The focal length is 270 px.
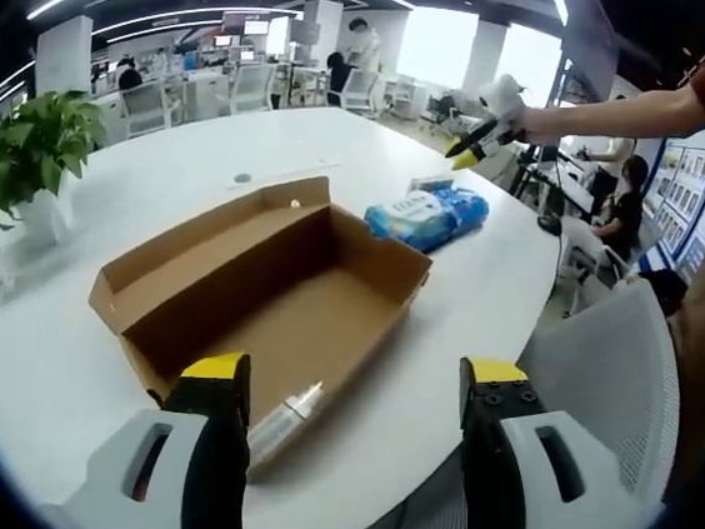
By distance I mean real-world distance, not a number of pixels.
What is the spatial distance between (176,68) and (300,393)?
5.911 metres

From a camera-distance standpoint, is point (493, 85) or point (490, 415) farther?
point (493, 85)

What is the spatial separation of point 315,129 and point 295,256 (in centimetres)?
69.0

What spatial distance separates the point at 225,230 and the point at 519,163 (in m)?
1.003

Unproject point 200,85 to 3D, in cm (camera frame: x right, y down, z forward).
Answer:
(-163.6, -188.8, 200.7)

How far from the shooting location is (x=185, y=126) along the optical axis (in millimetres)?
750

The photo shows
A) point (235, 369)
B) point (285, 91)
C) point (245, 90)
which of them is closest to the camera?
point (235, 369)

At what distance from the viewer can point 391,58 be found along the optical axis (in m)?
4.269

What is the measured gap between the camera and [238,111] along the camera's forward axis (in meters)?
2.030

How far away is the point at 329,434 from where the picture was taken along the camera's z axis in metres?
0.217

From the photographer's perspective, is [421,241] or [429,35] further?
[429,35]

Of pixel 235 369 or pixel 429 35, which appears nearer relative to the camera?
pixel 235 369

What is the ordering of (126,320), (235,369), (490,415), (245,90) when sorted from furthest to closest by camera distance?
(245,90), (126,320), (235,369), (490,415)

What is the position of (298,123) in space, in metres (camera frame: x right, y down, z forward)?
(-0.202, -0.521, 0.869)

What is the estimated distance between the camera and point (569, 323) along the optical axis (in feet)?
0.926

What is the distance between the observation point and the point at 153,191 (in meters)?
0.436

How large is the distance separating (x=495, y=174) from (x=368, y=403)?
2664 mm

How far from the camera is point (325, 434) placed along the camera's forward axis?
0.711 feet

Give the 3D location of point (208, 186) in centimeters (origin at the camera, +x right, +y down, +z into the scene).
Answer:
(-30.1, -15.8, 47.6)

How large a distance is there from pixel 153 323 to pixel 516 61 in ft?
17.938

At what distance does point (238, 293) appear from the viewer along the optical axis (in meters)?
0.266

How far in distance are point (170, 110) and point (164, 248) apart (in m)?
2.402

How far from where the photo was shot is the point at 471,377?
93 millimetres
